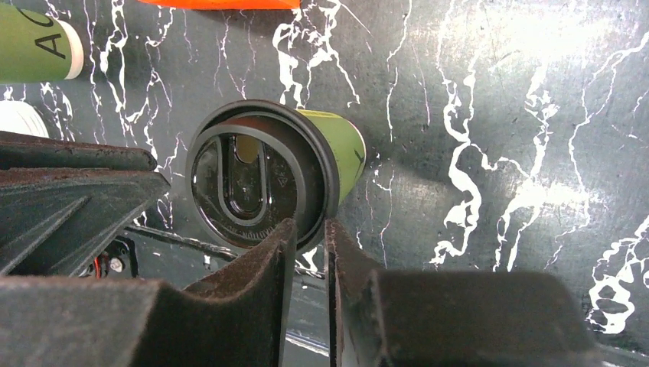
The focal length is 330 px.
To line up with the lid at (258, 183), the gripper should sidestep left.
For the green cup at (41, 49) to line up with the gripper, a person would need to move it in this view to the right.
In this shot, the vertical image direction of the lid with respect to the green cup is down.
